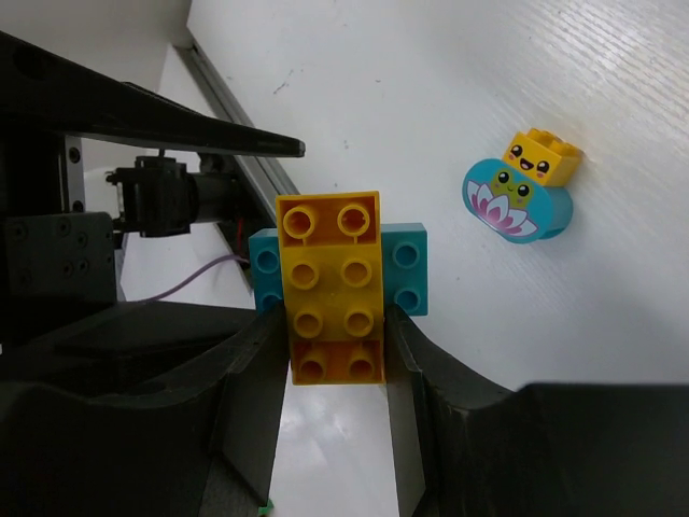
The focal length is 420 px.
In this photo, with respect to the teal lego @ (405,239), does the yellow-orange lego @ (549,161) appear left or right?

Right

quick depth q: does the teal lego @ (405,239) need to go farther from the cam or closer to the cam to get to the yellow-orange lego @ (549,161)?

Farther

is a 8.4 cm opening between the fingers too small for the yellow-orange lego @ (549,161)? Yes or no?

No

